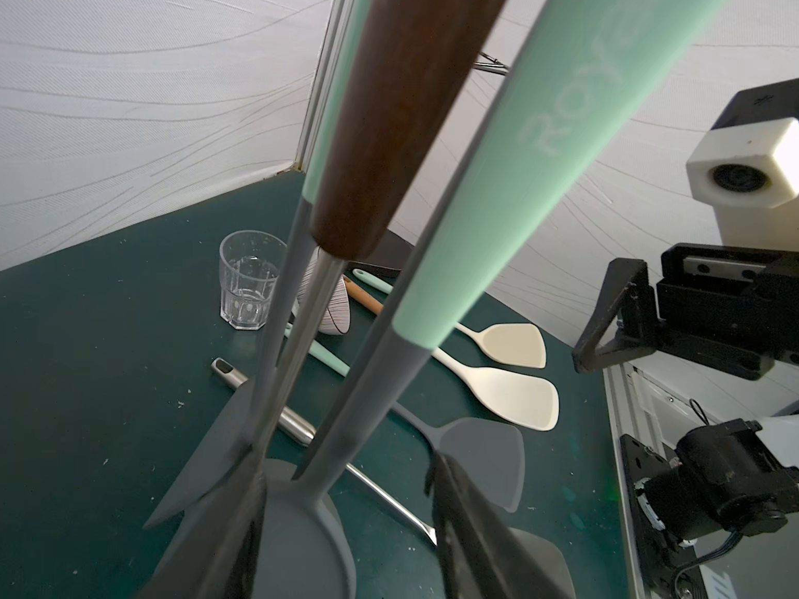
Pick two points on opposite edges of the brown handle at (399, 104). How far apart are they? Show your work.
Physical size ≈ 1.8 cm
Edge pixels: (349, 79), (440, 125)
Size in pixels = √((440 − 349)² + (125 − 79)²) = 102 px
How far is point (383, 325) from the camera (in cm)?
8.1
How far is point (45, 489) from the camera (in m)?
0.259
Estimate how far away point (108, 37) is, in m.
0.352
